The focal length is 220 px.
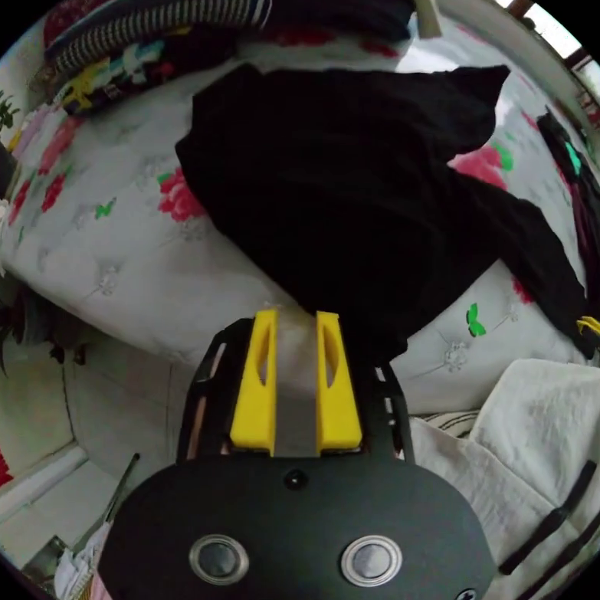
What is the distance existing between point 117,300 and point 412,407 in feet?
1.196

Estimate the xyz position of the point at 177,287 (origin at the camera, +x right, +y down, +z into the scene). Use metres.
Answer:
(-0.127, -0.014, 0.203)

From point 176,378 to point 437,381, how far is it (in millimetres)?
1291

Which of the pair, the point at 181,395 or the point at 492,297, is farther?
the point at 181,395

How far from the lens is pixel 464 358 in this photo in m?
0.202

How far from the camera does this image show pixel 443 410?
8.11 inches

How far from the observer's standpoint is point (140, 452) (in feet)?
3.328

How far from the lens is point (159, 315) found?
203 millimetres

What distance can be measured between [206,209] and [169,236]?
5.2 centimetres

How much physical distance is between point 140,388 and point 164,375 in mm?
233

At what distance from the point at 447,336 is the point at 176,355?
30.1cm

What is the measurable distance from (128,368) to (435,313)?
1593mm

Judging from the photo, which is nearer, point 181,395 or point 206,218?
point 206,218

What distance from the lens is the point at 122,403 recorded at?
105.5 cm

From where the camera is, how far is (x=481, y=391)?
204 millimetres

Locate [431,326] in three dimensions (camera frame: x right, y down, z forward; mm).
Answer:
(141, 26, 204)

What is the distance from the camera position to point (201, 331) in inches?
7.95

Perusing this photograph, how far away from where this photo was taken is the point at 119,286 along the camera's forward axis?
0.203 metres

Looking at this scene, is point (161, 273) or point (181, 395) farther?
point (181, 395)

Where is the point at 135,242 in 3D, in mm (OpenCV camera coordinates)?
(-194, -70, 207)

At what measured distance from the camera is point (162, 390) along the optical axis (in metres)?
1.075
